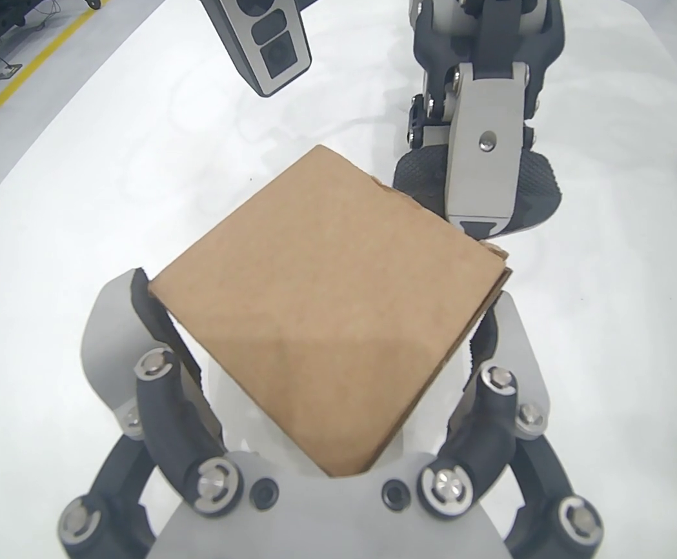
What's the depth of the spot at (535, 368) in this frame?

About 0.087 m

Out of the carton at (333, 317) and the spot at (15, 148), which one is the farther away?

The spot at (15, 148)

Who is nearer to the camera, the spot at (430, 157) or the spot at (383, 352)?

The spot at (383, 352)

whats closer to the camera the spot at (498, 425) or the spot at (266, 288)

The spot at (498, 425)

camera to the spot at (36, 328) distance pls

About 0.165 m

